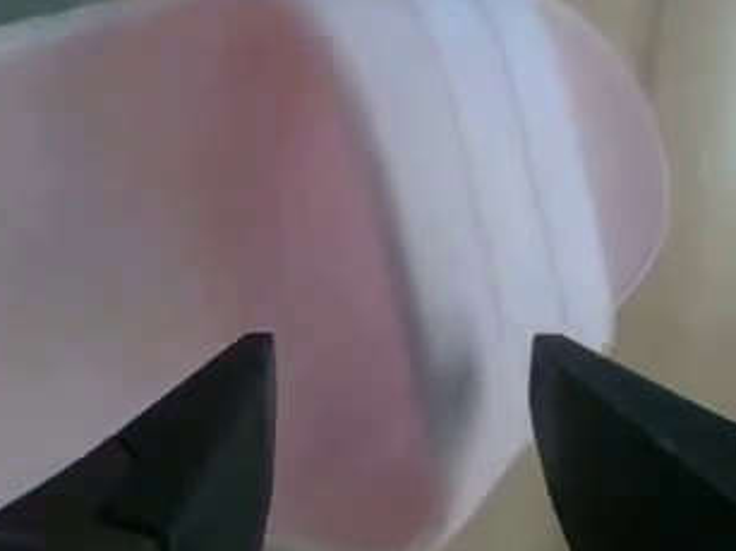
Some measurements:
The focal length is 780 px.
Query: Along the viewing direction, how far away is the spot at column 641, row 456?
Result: 7.5 cm
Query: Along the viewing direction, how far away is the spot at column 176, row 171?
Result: 16.6 cm
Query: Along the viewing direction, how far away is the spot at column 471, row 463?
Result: 13.5 cm
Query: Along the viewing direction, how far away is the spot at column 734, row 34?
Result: 23.8 cm
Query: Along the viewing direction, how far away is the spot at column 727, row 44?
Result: 23.7 cm
